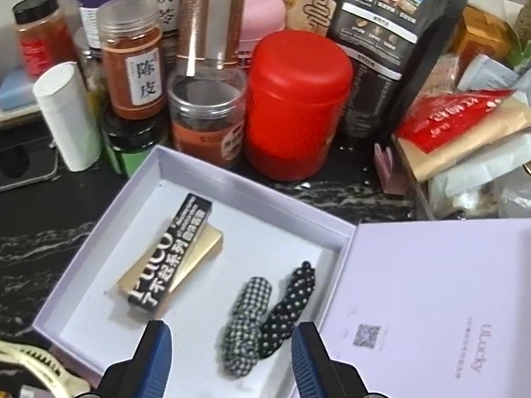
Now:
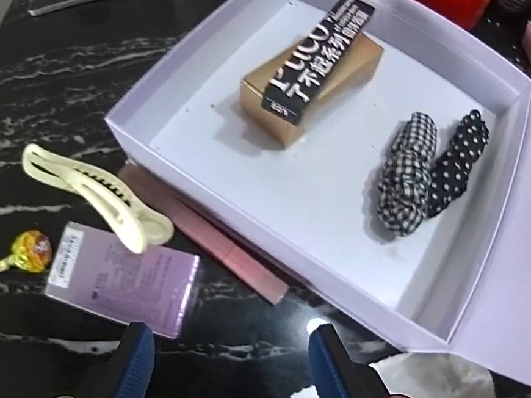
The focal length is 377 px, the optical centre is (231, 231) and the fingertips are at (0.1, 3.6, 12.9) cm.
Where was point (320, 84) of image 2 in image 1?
[166, 287]
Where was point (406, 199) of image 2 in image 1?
[236, 356]
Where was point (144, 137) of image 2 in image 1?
[61, 324]
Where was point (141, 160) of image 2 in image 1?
[60, 346]
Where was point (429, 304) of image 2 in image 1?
out of view
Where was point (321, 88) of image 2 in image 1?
[168, 287]
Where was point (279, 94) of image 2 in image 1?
[137, 302]
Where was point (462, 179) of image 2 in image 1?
[288, 327]
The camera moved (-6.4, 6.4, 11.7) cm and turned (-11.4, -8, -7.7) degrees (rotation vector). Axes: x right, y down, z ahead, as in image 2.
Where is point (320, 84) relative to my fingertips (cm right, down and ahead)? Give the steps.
In image 1: (166, 287)
Lens distortion: too large to triangulate
Estimated depth ≈ 19.6 cm
Right of the camera ≈ 4.9 cm
Down from the camera ≈ -8.2 cm
From the fingertips = (right, down, depth) - fingertips = (4.9, -8.2, 19.6) - (0.1, 3.6, 12.9) = (4.8, -11.8, 6.7) cm
Would the fingertips close on that exact spot? no
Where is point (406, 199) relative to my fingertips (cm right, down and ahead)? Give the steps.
In image 1: (236, 356)
Lens distortion: too large to triangulate
Estimated depth ≈ 20.4 cm
Right of the camera ≈ 10.2 cm
Down from the camera ≈ -1.9 cm
From the fingertips = (right, down, depth) - fingertips = (10.2, -1.9, 20.4) - (0.1, 3.6, 12.9) = (10.1, -5.5, 7.5) cm
Would the fingertips close on that exact spot? no
